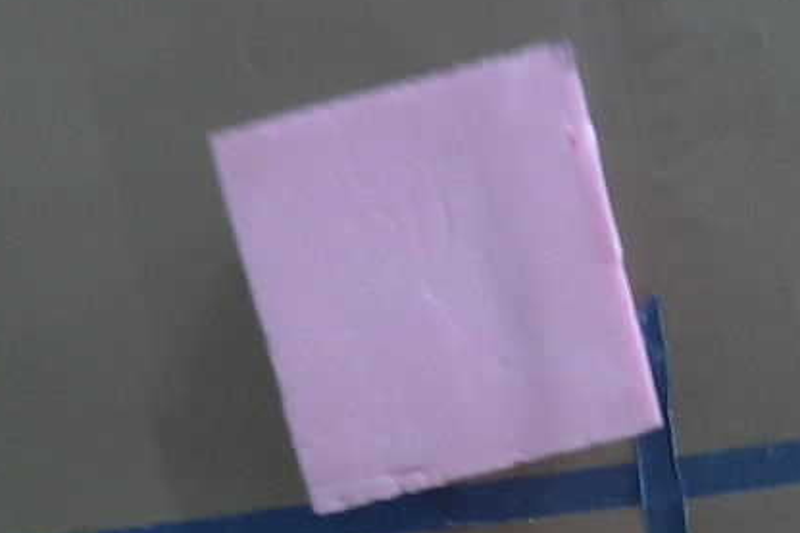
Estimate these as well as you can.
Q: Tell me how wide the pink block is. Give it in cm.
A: About 6.0 cm.
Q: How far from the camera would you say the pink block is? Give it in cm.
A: About 14.7 cm.
